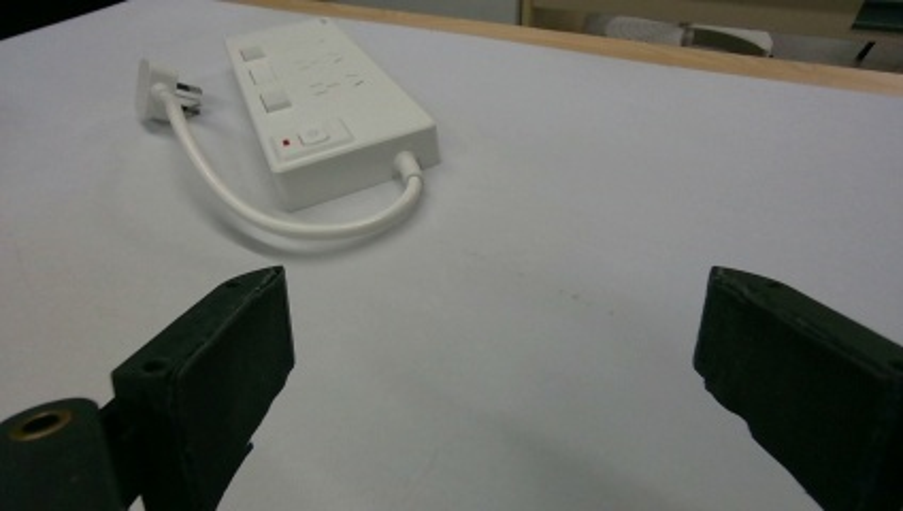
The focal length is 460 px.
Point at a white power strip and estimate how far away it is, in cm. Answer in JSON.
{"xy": [337, 118], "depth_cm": 24.7}
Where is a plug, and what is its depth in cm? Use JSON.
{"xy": [154, 75], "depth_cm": 28.8}
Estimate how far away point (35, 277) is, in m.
0.208
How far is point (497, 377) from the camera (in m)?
0.157
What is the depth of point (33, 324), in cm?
18.8
